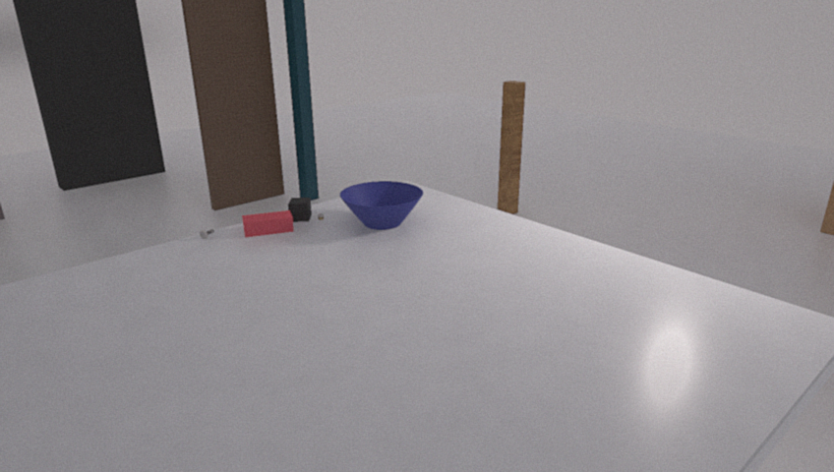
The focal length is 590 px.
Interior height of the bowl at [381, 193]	2.0 inches
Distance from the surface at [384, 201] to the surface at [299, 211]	5.8 inches
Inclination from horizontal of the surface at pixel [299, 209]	90 degrees
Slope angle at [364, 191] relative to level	56 degrees
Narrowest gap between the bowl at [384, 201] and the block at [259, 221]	3.3 inches
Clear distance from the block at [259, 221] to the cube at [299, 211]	0.3 inches
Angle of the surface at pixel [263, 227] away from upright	0 degrees
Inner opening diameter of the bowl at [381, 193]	5.4 inches
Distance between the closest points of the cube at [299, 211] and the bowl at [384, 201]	2.4 inches
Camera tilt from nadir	68 degrees
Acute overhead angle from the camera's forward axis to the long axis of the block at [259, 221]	72 degrees
